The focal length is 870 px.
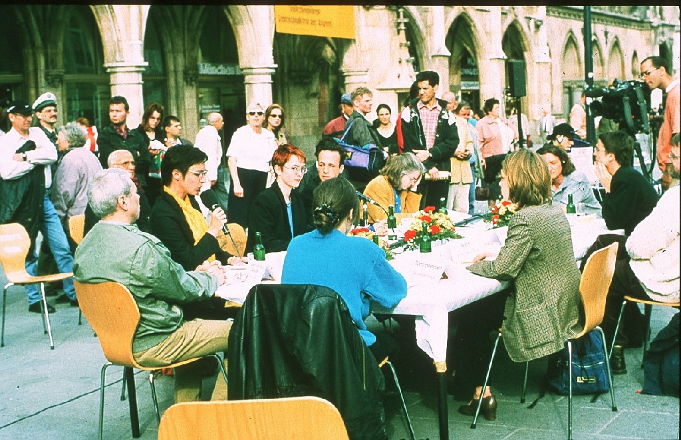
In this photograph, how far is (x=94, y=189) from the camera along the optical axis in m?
4.31

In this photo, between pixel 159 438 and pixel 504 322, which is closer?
pixel 159 438

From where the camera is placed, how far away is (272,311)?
335 cm

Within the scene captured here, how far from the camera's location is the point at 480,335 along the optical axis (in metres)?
4.90

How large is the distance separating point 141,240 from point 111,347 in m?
0.58

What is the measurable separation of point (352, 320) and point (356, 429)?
477 millimetres

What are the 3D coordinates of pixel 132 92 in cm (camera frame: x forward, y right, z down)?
(1396, -334, -204)

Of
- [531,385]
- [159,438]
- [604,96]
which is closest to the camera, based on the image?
[159,438]

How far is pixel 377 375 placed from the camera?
3510mm

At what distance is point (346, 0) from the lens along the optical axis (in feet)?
9.95

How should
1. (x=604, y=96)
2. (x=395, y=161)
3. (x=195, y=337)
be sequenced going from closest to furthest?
1. (x=195, y=337)
2. (x=395, y=161)
3. (x=604, y=96)

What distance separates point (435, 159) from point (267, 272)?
4.66 m

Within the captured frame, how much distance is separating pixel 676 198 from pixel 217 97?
51.9 ft

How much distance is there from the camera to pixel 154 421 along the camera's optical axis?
16.3ft

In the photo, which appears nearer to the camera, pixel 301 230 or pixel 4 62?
pixel 301 230

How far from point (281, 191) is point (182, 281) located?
174cm

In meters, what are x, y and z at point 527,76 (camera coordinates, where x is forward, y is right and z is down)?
(30.89, 6.64, -5.09)

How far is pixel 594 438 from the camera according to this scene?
174 inches

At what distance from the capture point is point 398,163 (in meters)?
6.64

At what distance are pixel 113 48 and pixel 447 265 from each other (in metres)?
10.9

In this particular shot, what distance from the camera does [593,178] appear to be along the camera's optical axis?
972cm

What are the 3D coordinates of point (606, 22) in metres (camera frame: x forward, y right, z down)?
(37.09, 11.32, -8.40)

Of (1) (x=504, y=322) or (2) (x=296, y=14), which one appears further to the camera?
(2) (x=296, y=14)
